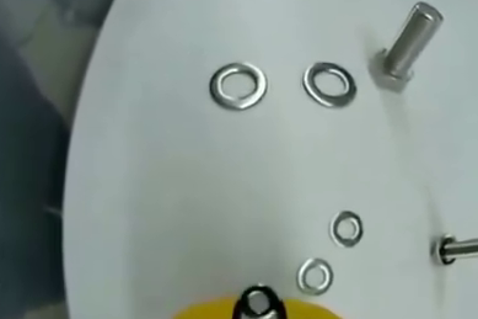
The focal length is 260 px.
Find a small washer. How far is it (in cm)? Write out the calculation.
Position in the image: (237, 104)
Endpoints: (210, 86), (267, 86)
Size in pixels = 267 - 210 = 57 px
Real size ~ 3.5 cm
Depth = focal length * real size / size in pixels = 260 * 3.5 / 57 = 16.0 cm
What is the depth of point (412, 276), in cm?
12.3
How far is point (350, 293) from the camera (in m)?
0.12
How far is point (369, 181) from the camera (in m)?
0.14
